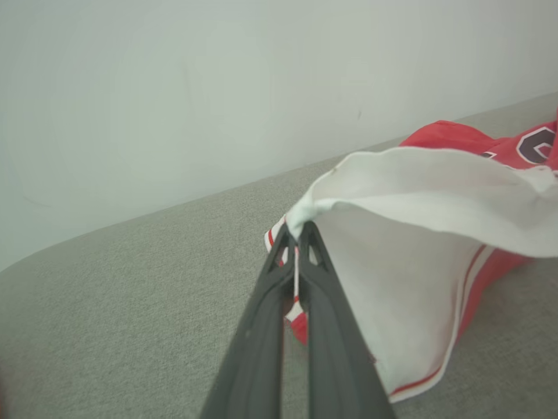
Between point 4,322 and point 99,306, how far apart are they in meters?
0.114

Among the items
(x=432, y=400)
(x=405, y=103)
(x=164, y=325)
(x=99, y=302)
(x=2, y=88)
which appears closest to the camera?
(x=432, y=400)

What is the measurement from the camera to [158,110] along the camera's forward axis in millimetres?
461

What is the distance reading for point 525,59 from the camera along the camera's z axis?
52.2 centimetres

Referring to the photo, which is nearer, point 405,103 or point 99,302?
point 99,302

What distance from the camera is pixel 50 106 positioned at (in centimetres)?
43.1

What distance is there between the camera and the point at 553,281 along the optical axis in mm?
155

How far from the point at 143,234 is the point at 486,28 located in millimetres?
651

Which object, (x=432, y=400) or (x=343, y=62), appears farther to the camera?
(x=343, y=62)

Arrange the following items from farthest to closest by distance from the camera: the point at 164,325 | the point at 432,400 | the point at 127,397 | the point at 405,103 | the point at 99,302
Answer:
the point at 405,103, the point at 99,302, the point at 164,325, the point at 127,397, the point at 432,400

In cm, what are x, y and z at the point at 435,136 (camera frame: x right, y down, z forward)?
(15.0, -7.0, 26.4)

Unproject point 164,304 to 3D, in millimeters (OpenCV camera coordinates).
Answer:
(-89, 74, 221)

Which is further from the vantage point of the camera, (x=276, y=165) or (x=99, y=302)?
(x=276, y=165)

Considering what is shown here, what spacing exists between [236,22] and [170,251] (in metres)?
0.348

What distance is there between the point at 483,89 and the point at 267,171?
458mm

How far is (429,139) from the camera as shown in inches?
10.37

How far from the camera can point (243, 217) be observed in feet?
0.963

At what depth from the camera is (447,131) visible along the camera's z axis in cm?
27.2

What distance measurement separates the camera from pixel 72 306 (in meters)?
0.252

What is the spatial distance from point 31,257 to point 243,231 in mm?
308

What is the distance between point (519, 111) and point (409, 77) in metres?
0.201

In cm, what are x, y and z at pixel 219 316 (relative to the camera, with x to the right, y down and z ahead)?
(-4.2, 7.5, 19.7)

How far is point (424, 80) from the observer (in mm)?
511
